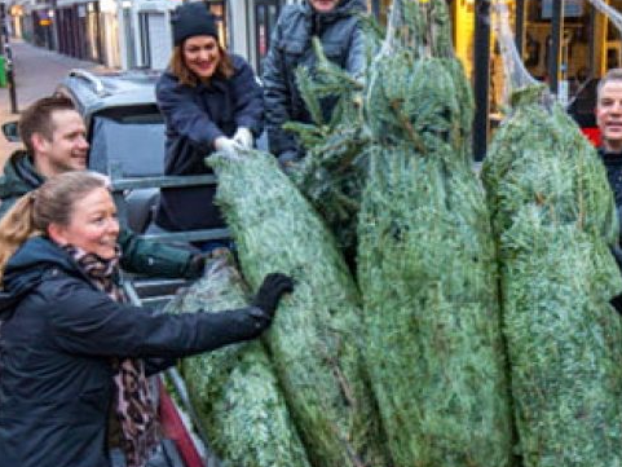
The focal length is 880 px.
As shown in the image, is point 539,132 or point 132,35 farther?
point 132,35

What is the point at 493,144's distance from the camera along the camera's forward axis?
2476 mm

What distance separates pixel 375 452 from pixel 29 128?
211 centimetres

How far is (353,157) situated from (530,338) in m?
1.10

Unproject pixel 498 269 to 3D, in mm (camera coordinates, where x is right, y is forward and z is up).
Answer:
(489, 2248, -94)

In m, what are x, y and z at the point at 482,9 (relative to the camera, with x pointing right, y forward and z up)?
(2.46, 12.54, 3.19)

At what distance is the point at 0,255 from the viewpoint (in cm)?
261

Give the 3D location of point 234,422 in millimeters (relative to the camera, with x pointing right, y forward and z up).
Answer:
(-197, 2303, -494)

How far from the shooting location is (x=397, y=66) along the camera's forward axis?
233 centimetres

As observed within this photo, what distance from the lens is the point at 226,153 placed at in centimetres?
328

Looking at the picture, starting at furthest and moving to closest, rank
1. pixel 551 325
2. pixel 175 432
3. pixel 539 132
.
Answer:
1. pixel 175 432
2. pixel 539 132
3. pixel 551 325

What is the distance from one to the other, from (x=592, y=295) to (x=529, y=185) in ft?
1.18

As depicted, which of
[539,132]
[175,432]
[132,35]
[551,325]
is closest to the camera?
[551,325]

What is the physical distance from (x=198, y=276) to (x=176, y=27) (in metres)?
1.29

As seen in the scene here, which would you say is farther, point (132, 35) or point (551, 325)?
point (132, 35)

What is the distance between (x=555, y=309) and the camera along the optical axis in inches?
81.8

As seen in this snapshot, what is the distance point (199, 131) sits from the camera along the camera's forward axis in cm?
381

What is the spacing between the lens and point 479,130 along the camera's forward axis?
496 inches

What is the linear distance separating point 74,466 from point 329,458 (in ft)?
2.28

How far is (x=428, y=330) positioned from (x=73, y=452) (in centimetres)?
103

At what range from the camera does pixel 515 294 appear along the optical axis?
2.16 metres

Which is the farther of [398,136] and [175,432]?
[175,432]

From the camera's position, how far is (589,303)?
2096 mm
